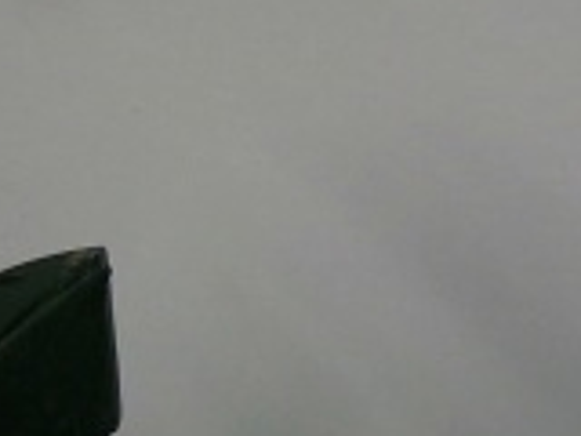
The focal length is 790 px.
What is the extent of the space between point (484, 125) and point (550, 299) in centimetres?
5.3

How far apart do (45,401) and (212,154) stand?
5.13 inches

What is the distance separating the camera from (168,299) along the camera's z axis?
181mm

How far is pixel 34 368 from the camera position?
0.078 meters

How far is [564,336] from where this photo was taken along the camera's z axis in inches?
6.11

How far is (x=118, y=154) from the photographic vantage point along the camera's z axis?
21.2 centimetres

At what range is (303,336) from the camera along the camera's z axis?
0.551ft

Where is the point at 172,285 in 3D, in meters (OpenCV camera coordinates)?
(-0.025, 0.015, 0.183)

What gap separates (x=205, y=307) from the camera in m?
0.177

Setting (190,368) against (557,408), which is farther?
(190,368)

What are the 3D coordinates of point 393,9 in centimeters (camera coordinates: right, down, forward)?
(3.1, -6.1, 22.9)

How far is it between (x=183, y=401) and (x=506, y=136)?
98mm

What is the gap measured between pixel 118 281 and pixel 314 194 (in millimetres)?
49

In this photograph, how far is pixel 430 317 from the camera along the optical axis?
0.164 meters

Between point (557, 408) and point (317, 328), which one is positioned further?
point (317, 328)

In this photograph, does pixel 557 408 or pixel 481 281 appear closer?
pixel 557 408

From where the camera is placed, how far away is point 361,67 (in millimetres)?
215

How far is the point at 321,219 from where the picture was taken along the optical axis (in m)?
0.186

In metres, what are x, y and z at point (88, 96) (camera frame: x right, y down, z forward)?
(-0.054, -0.033, 0.228)

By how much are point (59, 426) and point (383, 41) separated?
0.536ft

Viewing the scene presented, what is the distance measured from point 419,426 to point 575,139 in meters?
0.083
